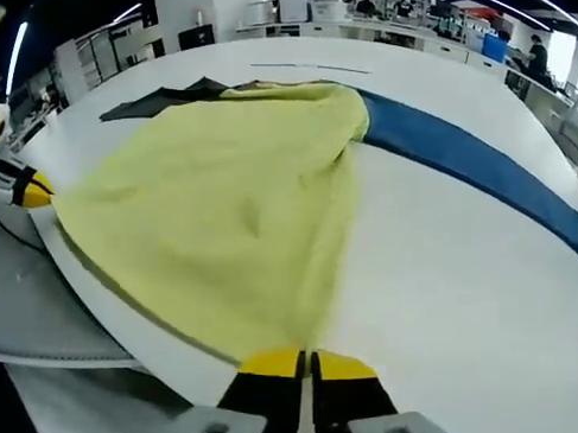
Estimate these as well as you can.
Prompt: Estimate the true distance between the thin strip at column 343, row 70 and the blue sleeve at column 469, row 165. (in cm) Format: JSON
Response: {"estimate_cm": 36.1}

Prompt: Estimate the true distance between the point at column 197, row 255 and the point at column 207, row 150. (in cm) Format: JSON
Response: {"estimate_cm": 13.9}

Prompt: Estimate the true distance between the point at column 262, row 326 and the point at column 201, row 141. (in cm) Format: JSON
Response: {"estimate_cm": 22.6}

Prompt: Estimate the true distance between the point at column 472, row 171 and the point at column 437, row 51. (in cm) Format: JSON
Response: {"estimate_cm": 220.4}

